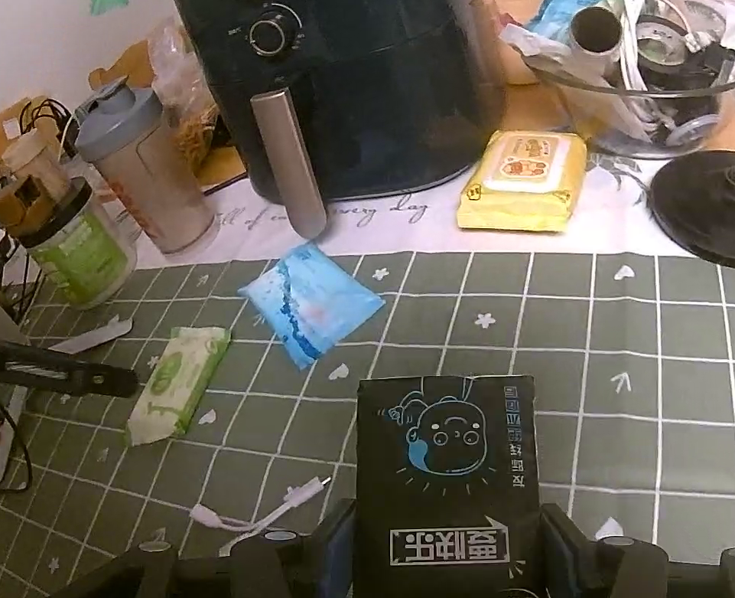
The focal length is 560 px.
The picture puts the yellow wipes pack at [524, 181] at a depth of 43.7 cm.
The picture puts the dark air fryer at [336, 76] at a depth of 44.7 cm.
The picture puts the green checked cloth at [688, 397] at a depth of 30.0 cm.
The picture puts the spot at pixel [83, 135] at a depth of 48.7 cm.
The picture puts the black tissue pack at [449, 497] at a depth of 12.6 cm.
The picture puts the spot at pixel [566, 488] at a depth of 28.9 cm.
By my estimate, the spot at pixel [630, 586] is 7.0 cm from the camera.
The camera sees the spot at pixel [564, 589] at a depth of 9.4 cm.
